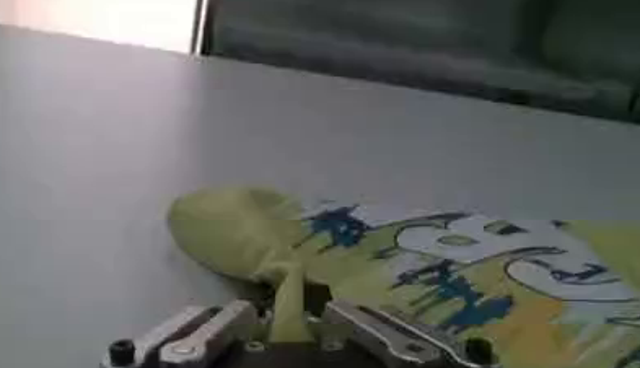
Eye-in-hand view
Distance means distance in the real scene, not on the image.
Pixel x=264, y=121 from pixel x=572, y=168, distance? A rough figure will do.
Estimated: 28 cm.
Using depth, how far is pixel x=165, y=310 from pixel x=500, y=153? A rough figure will do.
roughly 37 cm
Estimate the distance that separates pixel x=354, y=131 and pixel x=212, y=228. A rough figure will do.
The distance is about 24 cm.
Camera-to-pixel x=354, y=131 range? A rough figure will do.
Close to 46 cm.
What's the z-distance of pixel x=264, y=121 from the camera? A rough figure will do.
It's roughly 44 cm from the lens.
Could you figure out which of pixel x=621, y=205 and pixel x=212, y=228 is farther away?
It's pixel x=621, y=205.
